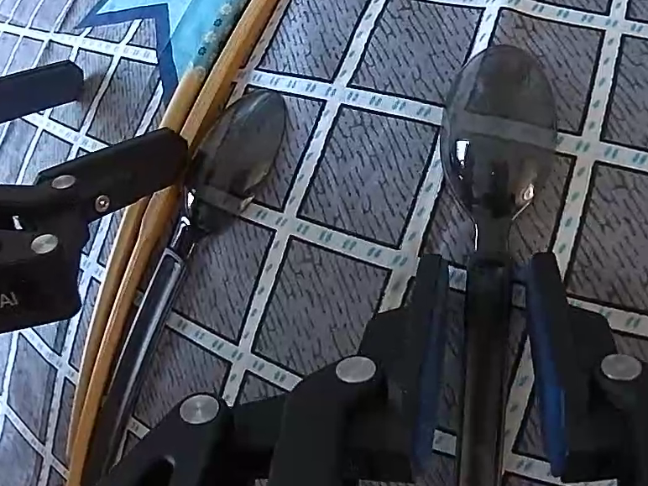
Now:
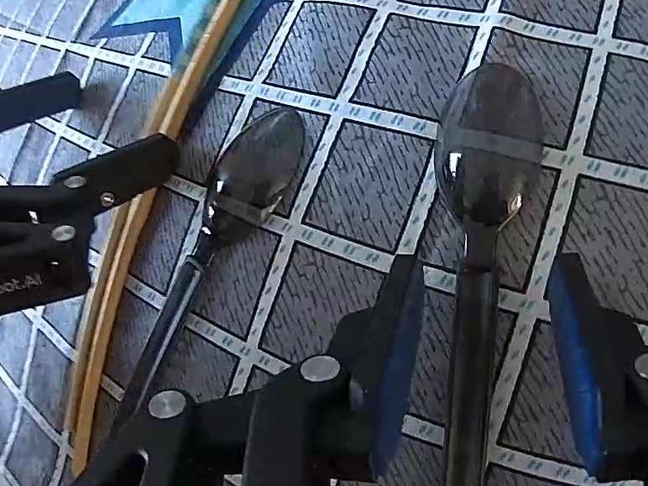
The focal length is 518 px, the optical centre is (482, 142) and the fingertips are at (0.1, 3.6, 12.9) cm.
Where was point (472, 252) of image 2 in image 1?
[483, 245]
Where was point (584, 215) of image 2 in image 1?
[602, 204]
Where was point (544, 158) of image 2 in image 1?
[558, 144]
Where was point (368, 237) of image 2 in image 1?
[369, 231]
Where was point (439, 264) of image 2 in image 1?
[448, 259]
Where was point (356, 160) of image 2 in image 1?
[355, 148]
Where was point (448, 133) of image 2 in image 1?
[455, 119]
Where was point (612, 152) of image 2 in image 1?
[629, 137]
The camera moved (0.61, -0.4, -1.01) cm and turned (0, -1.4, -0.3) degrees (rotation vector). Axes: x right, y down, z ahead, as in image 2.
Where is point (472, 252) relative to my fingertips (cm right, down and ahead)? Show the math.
Match in image 1: (483, 245)
Lens distortion: small
With the camera's turn undone = (483, 245) rotated by (0, 1.4, 0.3) degrees = (495, 245)
Parallax in x = 495 - 472 = 23 px
Pixels from centre = 495 - 482 = 13 px
Depth = (focal length * move right - pixels from centre * move ahead) / parallax = (518 * 0.61 - 13 * (-1.01)) / 23 = (315.98 - (-13.13)) / 23 = 329.11 / 23 = 14.3 cm
Right of the camera = (x - centre x) * depth / focal length = (472 - 482) * 14.3 / 518 = -0.3 cm
Down from the camera = (y - centre y) * depth / focal length = (252 - 142) * 14.3 / 518 = 3.0 cm
From the fingertips = (right, down, depth) - fingertips = (-0.3, 3.0, 14.3) - (0.1, 3.6, 12.9) = (-0.4, -0.6, 1.4) cm
Between the fingers? maybe
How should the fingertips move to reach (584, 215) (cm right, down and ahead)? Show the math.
Match in image 1: (602, 204)
Lens distortion: small
With the camera's turn undone = (602, 204) rotated by (0, 1.4, 0.3) degrees = (615, 205)
Parallax in x = 615 - 584 = 31 px
Pixels from centre = 615 - 482 = 133 px
Depth = (focal length * move right - pixels from centre * move ahead) / parallax = (518 * 0.61 - 133 * (-1.01)) / 31 = (315.98 - (-134.33)) / 31 = 450.31 / 31 = 14.5 cm
Right of the camera = (x - centre x) * depth / focal length = (584 - 482) * 14.5 / 518 = 2.9 cm
Down from the camera = (y - centre y) * depth / focal length = (215 - 142) * 14.5 / 518 = 2.0 cm
From the fingertips = (right, down, depth) - fingertips = (2.9, 2.0, 14.5) - (0.1, 3.6, 12.9) = (2.8, -1.6, 1.6) cm
Between the fingers? no
